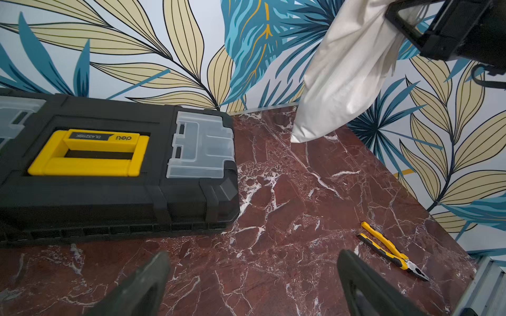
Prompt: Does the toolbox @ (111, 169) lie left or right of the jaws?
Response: left

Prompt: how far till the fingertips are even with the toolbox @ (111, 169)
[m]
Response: 0.14

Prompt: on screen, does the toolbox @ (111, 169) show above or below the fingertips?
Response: above

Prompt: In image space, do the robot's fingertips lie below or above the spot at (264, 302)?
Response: above

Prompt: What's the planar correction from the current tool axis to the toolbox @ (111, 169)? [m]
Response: left: 0.19, down: 0.03

